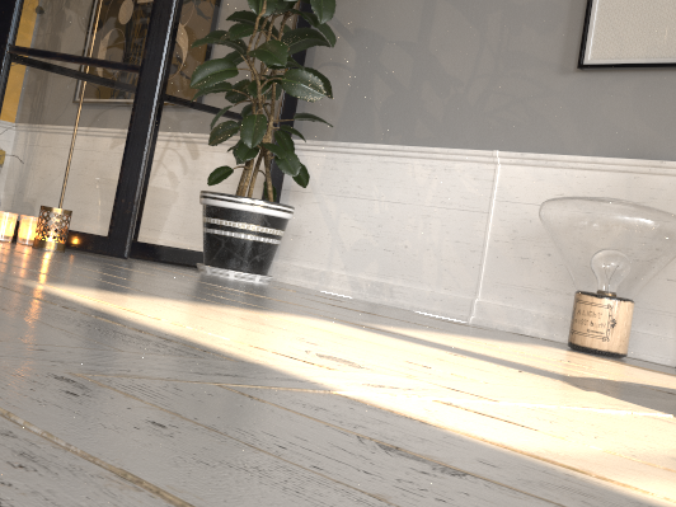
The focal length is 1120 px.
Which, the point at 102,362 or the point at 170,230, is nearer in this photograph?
the point at 102,362

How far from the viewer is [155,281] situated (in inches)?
115

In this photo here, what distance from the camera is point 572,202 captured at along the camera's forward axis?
310 cm

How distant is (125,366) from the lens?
1141 mm

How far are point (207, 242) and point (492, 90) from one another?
1166 mm

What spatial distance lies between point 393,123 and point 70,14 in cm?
129

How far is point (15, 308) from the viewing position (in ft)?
5.09

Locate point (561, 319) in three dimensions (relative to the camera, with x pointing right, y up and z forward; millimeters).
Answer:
(707, -205, 3627)

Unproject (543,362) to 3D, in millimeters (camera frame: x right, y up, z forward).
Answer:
(429, -226, 2405)

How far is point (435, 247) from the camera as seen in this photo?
161 inches

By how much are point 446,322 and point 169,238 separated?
4.34 feet

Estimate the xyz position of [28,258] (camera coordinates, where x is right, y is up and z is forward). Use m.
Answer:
(-0.81, -0.01, 2.94)

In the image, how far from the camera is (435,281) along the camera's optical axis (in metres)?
4.07

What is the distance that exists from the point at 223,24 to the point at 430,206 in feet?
3.81

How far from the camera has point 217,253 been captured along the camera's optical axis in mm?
4082

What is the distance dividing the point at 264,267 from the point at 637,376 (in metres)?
1.89

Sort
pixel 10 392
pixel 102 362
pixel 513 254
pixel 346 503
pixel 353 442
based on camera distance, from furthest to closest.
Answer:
pixel 513 254 > pixel 102 362 > pixel 353 442 > pixel 10 392 > pixel 346 503

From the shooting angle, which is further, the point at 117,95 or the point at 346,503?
the point at 117,95

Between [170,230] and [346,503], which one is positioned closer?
[346,503]

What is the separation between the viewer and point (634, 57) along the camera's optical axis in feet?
11.6

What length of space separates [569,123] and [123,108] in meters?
1.51

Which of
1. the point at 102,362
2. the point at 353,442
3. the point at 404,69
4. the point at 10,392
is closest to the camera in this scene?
the point at 10,392

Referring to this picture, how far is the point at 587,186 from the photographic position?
3.62 metres
